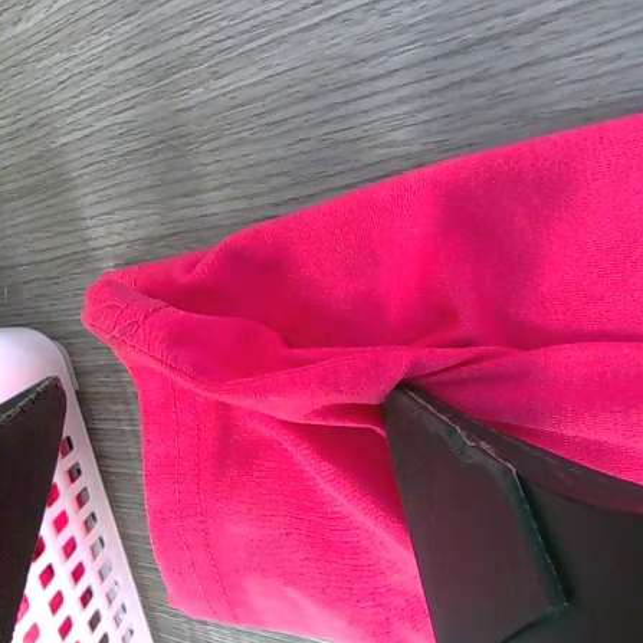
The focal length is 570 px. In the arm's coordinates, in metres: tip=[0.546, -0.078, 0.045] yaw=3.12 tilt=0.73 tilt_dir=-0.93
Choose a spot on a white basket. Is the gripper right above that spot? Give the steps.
White basket: pixel (79, 614)
Going straight down, the gripper lands at: (230, 392)
Gap right in the image ≈ -0.053 m
Gap up in the image ≈ -0.090 m
Image right, in the arm's axes = (cos(yaw), sin(yaw)) = (cos(3.12), sin(3.12)) = (-1.000, 0.022)
Image up, in the arm's axes = (-sin(yaw), cos(yaw)) = (-0.022, -1.000)
Move = gap right × image right + gap up × image up = -0.053 × (-1.000, 0.022) + (-0.090) × (-0.022, -1.000) = (0.055, 0.089) m
New position = tip + move = (0.546, -0.078) + (0.055, 0.089) = (0.601, 0.011) m
Length of the move = √(0.055² + 0.089²) = 0.105 m
Lined up (within 0.02 m)? 0.105 ≥ 0.02, so no
